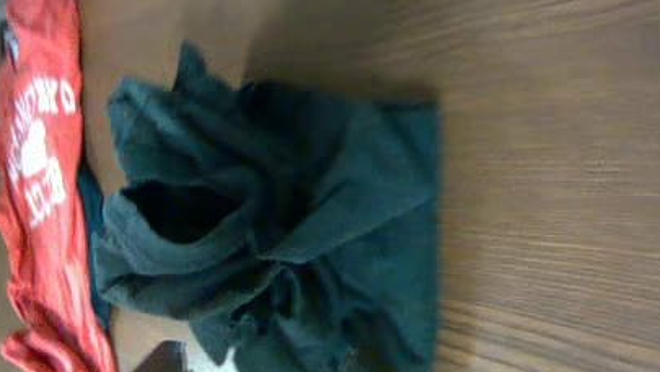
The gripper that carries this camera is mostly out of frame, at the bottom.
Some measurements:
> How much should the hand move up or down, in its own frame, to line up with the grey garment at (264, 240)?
Down 7.5 centimetres.
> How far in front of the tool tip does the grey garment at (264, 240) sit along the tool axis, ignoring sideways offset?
16.6 centimetres.
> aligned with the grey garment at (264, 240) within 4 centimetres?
Nope.
